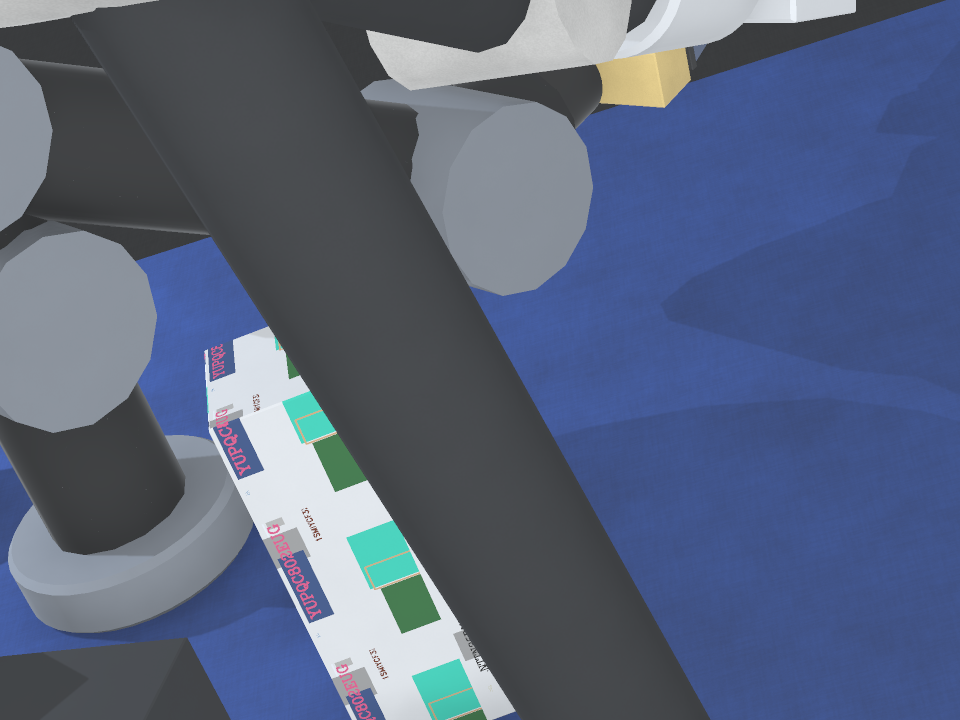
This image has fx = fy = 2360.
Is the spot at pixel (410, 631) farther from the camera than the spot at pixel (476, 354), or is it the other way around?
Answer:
the spot at pixel (410, 631)
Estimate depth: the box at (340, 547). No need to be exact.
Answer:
105 centimeters
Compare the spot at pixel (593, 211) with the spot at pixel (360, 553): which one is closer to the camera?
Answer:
the spot at pixel (360, 553)
